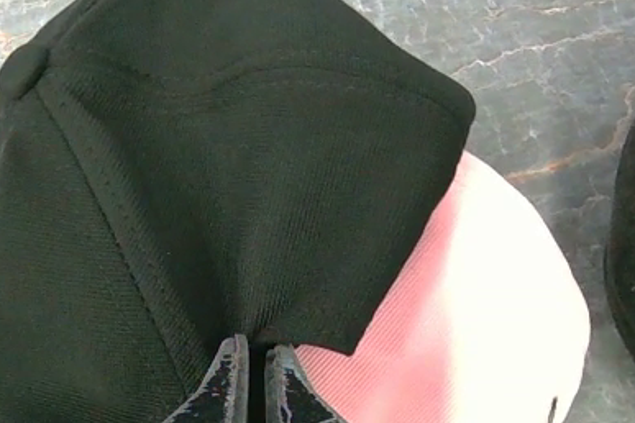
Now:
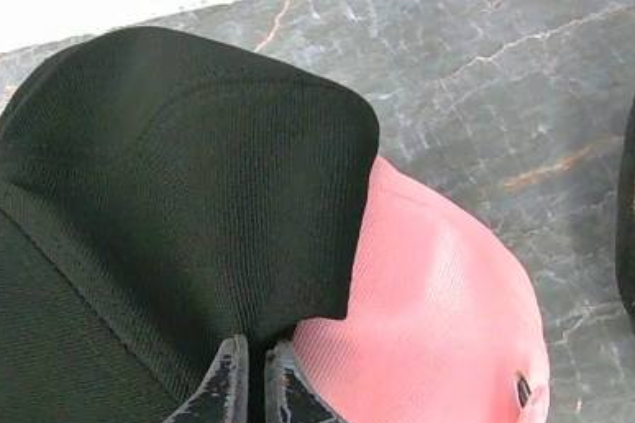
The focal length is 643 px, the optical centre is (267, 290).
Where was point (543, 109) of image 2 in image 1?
[535, 115]
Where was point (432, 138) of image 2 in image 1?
hidden
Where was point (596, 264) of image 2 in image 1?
[574, 262]
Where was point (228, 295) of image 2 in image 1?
moved
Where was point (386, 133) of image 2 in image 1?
hidden
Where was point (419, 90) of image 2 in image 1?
hidden
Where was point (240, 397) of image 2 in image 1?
on the gripper
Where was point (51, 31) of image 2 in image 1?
out of view
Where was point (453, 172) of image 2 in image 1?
hidden
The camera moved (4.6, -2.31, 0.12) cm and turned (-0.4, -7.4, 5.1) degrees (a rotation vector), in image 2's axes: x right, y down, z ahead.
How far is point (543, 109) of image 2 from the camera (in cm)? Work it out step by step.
Match in image 1: (535, 115)
Lens distortion: small
Without the rotation = (535, 115) rotated by (0.4, 7.4, -5.1) degrees = (621, 70)
Shift in x = 621 - 543 = 78 px
Pixels from centre = 621 - 267 = 354 px
Depth = (focal length * move right - pixels from centre * move ahead) / shift = (643 * 4.6 - 354 * 0.12) / 78 = (2957.8 - 42.48) / 78 = 2915.32 / 78 = 37.4 cm
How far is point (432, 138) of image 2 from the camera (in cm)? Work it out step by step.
Match in image 1: hidden, so can't triangulate
Depth ≈ 40.0 cm
